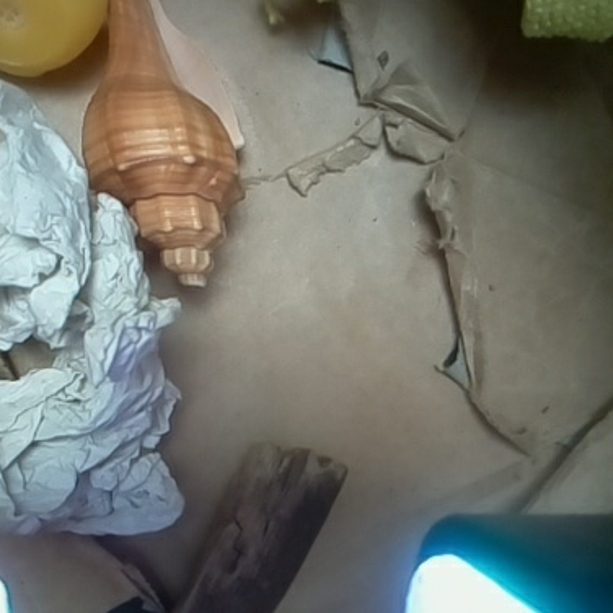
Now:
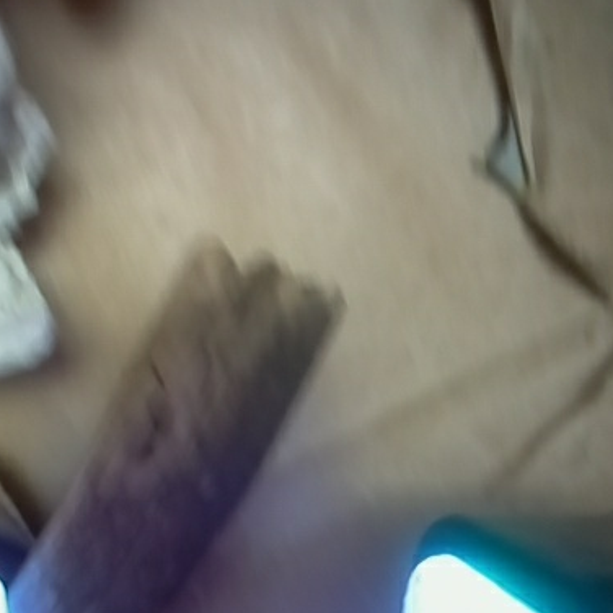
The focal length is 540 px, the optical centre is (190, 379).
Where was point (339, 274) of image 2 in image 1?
[348, 444]
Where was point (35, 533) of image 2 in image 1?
[167, 610]
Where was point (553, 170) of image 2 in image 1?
[491, 370]
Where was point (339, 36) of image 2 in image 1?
[349, 294]
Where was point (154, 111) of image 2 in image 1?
[231, 349]
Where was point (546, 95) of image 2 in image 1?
[489, 320]
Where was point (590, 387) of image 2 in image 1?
[516, 509]
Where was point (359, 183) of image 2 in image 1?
[360, 387]
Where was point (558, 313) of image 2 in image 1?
[494, 461]
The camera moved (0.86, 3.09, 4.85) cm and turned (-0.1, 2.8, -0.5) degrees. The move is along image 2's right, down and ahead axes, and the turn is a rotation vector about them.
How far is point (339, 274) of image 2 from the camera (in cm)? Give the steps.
Match in image 1: (348, 444)
Lens distortion: small
With the camera's turn undone = (348, 444) rotated by (0.1, -2.8, 0.5) degrees = (319, 443)
Disparity in y = 443 - 274 = 169 px
Pixels from centre = 443 - 379 = 64 px
Depth = (focal length * move down - pixels from centre * move ahead) / disparity = (540 * 3.09 - 64 * 4.85) / 169 = (1668.6 - 310.4) / 169 = 1358.2 / 169 = 8.0 cm
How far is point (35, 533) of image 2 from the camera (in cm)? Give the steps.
Match in image 1: (167, 610)
Lens distortion: small
With the camera's turn undone = (167, 610) rotated by (0.1, -2.8, 0.5) degrees = (138, 609)
Disparity in x = 138 - 35 = 103 px
Pixels from centre = 138 - 190 = -52 px
Depth = (focal length * move right - pixels from centre * move ahead) / disparity = (540 * 0.86 - (-52) * 4.85) / 103 = (464.4 - (-252.2)) / 103 = 716.6 / 103 = 7.0 cm
